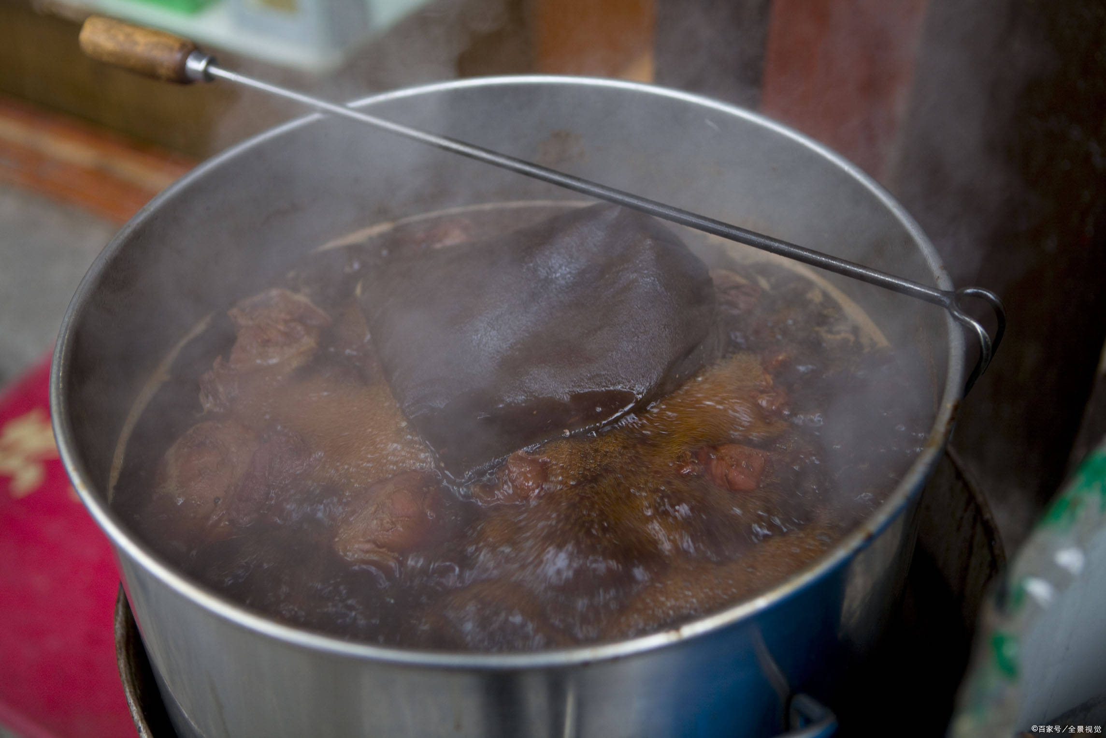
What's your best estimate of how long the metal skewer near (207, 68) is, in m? around 0.446 metres
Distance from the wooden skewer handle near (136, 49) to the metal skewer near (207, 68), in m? around 0.035 metres
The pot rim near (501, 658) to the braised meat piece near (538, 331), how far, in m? around 0.188 metres
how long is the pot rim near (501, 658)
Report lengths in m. around 0.317 metres
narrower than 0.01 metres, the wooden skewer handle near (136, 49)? no
